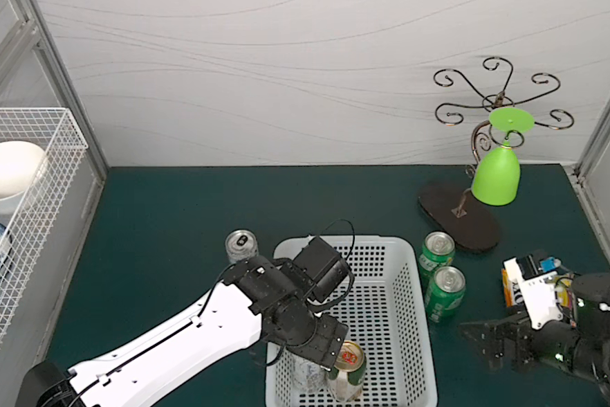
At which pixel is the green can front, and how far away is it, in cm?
(447, 284), 91.0 cm
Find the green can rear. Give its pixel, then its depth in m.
(438, 249), 0.960 m
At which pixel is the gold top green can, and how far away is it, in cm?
(350, 364), 80.1 cm
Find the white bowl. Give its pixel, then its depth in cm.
(2, 183), 70.4 cm
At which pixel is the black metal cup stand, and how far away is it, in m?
(470, 219), 1.139 m
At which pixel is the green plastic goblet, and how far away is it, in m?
(496, 182), 0.940 m
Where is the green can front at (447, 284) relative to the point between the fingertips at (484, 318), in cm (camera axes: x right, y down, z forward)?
-0.9, -2.3, 18.1
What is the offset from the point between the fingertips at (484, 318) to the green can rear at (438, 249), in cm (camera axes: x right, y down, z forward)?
-1.4, -8.4, 23.1
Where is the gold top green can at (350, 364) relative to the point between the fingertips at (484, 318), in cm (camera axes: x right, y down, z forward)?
-19.0, 8.8, 7.2
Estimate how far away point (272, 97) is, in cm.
114.0
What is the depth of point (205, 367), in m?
0.517
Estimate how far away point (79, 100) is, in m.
1.100
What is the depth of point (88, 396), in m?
0.431
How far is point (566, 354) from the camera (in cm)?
59.5
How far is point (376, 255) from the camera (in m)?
0.995
